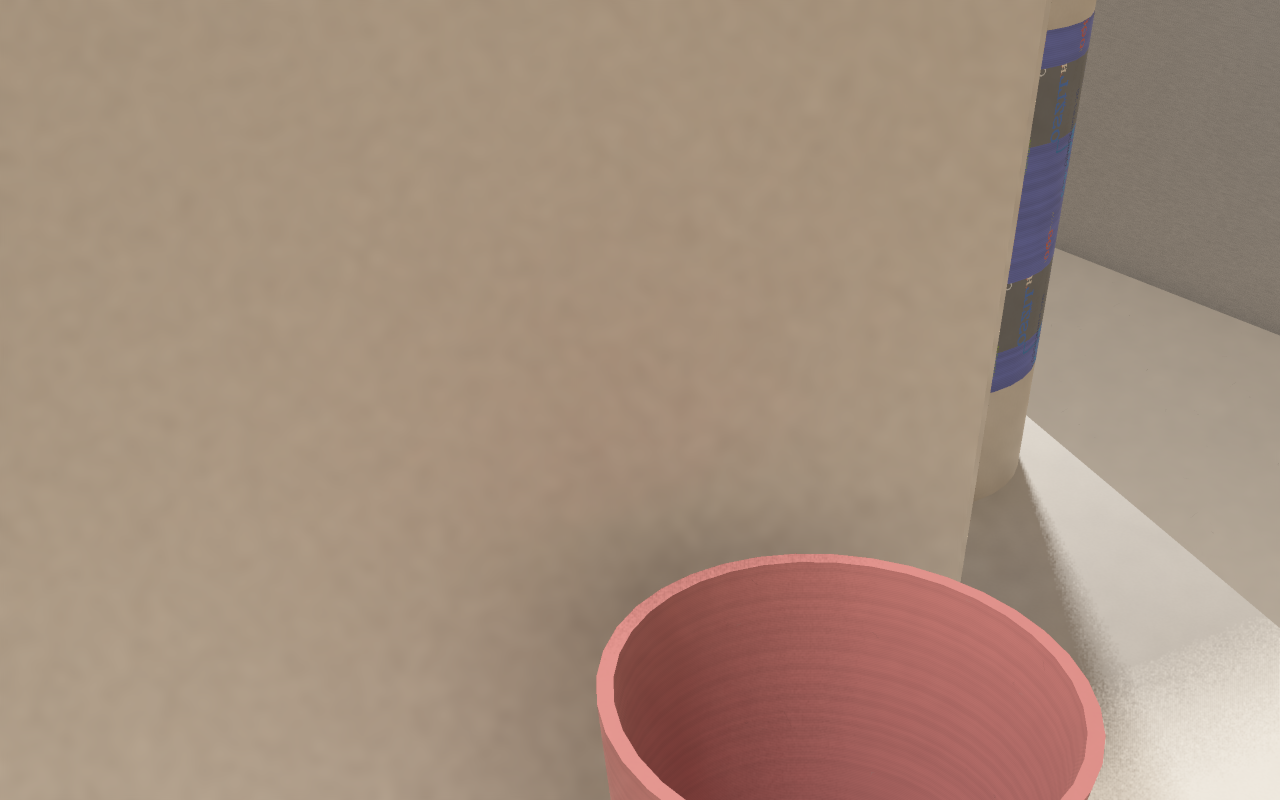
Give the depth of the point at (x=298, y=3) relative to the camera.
24.8 centimetres or so.
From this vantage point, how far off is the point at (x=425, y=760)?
Roughly 32.9 centimetres.
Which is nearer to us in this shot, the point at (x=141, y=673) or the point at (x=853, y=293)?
The point at (x=141, y=673), I think.
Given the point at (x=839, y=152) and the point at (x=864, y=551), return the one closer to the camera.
Pretty sure it's the point at (x=839, y=152).
